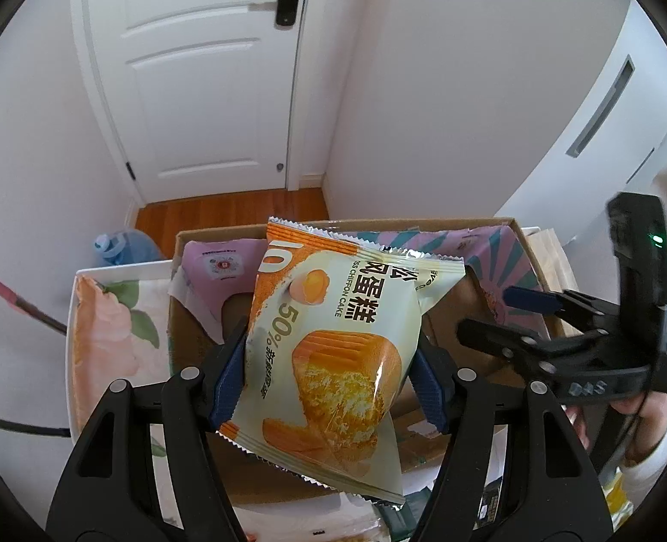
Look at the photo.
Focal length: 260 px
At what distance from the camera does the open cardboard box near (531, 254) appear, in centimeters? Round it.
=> In this image, the depth of the open cardboard box near (531, 254) is roughly 21 cm.
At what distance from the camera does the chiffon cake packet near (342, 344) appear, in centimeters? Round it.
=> In this image, the depth of the chiffon cake packet near (342, 344) is roughly 9 cm.
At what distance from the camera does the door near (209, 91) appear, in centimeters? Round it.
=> In this image, the depth of the door near (209, 91) is roughly 71 cm.
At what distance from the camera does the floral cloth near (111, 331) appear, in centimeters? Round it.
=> In this image, the depth of the floral cloth near (111, 331) is roughly 20 cm.
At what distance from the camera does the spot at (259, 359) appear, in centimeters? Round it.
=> In this image, the depth of the spot at (259, 359) is roughly 9 cm.
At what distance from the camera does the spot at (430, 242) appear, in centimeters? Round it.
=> In this image, the depth of the spot at (430, 242) is roughly 22 cm.
